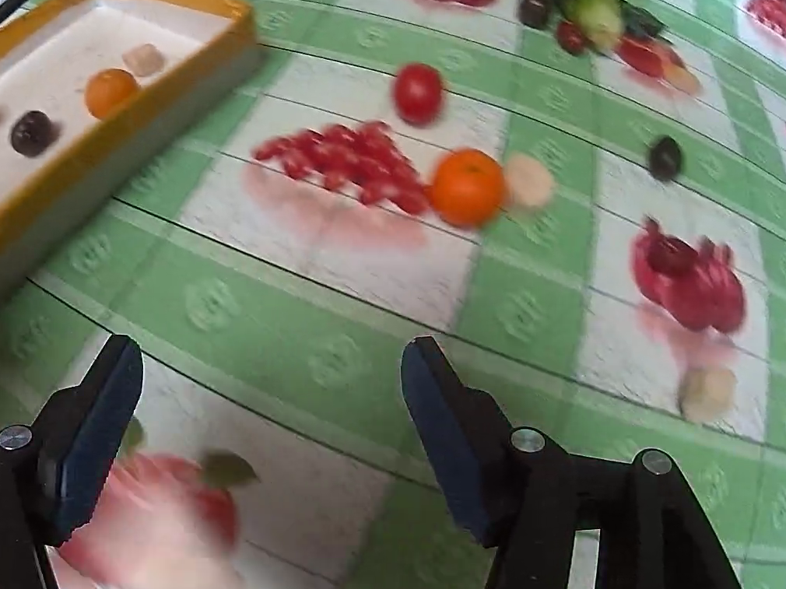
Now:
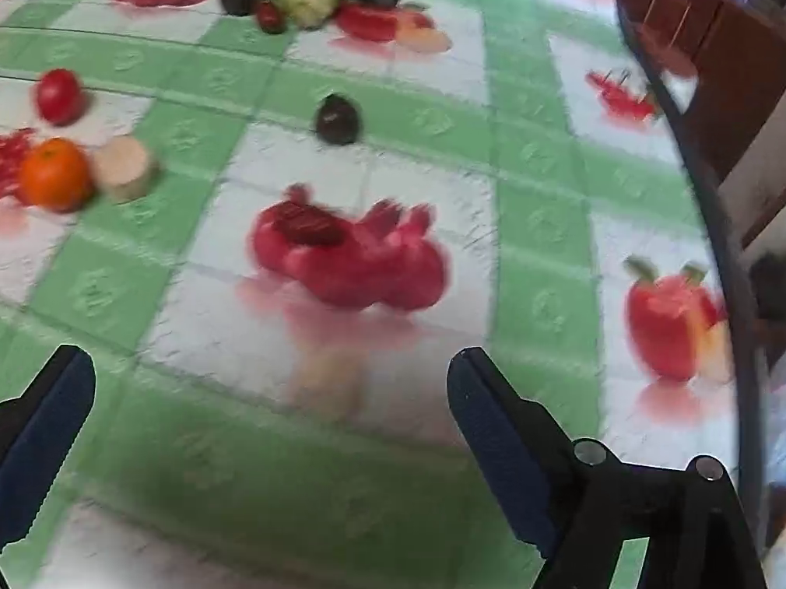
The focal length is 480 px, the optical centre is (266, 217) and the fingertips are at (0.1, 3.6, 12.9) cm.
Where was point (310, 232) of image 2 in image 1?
[672, 264]
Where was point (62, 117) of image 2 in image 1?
[422, 118]
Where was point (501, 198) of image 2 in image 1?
[762, 242]
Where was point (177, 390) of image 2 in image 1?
[606, 408]
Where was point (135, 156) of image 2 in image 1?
[542, 177]
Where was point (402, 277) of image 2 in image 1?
[723, 306]
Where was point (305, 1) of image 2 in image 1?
[605, 30]
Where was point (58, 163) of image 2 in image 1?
[483, 177]
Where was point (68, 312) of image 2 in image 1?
[502, 338]
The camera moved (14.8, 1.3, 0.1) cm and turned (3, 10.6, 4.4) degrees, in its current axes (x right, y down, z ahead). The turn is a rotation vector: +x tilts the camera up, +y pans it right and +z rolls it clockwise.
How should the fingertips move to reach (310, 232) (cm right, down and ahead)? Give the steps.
Same point in image 1: (672, 264)
Lens distortion: too large to triangulate
Estimated depth ≈ 19.9 cm
Right of the camera = (x - centre x) × depth / focal length = (310 - 266) × 19.9 / 480 = 1.8 cm
Down from the camera = (y - centre y) × depth / focal length = (232 - 217) × 19.9 / 480 = 0.6 cm
Offset = (right, down, depth) - fingertips = (1.8, 0.6, 19.9) - (0.1, 3.6, 12.9) = (1.7, -3.0, 7.0) cm
Between the fingers? no
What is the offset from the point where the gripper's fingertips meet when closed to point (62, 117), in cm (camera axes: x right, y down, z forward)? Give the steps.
Same point in image 1: (422, 118)
Lens distortion: too large to triangulate
Estimated depth ≈ 24.7 cm
Right of the camera ≈ -11.4 cm
Down from the camera ≈ -5.6 cm
Offset = (right, down, depth) - fingertips = (-11.4, -5.6, 24.7) - (0.1, 3.6, 12.9) = (-11.5, -9.2, 11.8) cm
Between the fingers? no
